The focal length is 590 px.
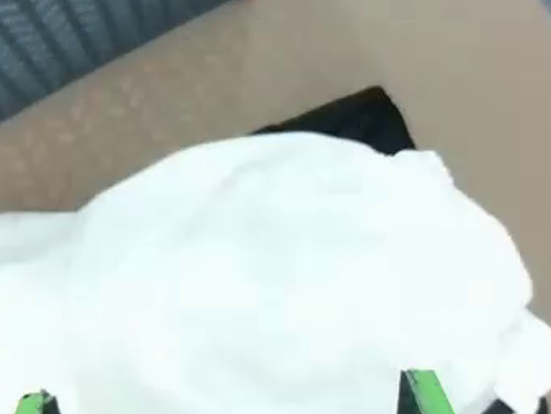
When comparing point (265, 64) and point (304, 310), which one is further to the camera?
point (265, 64)

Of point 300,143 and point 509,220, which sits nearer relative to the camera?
point 300,143

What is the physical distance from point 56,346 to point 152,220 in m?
0.075

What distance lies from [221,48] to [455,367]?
24.2 centimetres

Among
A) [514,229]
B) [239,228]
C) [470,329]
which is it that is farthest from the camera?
[514,229]

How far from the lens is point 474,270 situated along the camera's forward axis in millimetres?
240

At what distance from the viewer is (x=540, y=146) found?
36.4 centimetres

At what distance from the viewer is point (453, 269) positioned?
24.1 centimetres

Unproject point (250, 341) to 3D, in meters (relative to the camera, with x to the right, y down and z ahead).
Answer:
(-0.010, 0.055, 0.239)

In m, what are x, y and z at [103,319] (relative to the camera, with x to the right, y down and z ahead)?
(-0.077, 0.050, 0.255)

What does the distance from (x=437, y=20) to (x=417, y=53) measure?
0.031m

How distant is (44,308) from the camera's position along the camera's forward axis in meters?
0.269

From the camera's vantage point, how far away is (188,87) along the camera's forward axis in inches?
14.29

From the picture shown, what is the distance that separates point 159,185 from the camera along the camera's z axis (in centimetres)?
26.7

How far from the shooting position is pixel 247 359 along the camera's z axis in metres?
0.236

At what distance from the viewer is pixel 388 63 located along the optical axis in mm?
372

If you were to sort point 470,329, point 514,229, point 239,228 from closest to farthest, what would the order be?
point 470,329 → point 239,228 → point 514,229

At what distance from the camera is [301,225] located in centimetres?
25.4

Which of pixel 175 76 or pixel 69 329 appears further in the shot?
pixel 175 76

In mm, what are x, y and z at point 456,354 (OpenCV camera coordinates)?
(75, 59, 231)

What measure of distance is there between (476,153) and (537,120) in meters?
0.053

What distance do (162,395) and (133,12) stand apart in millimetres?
212

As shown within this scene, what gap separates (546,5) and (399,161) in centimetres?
140.0
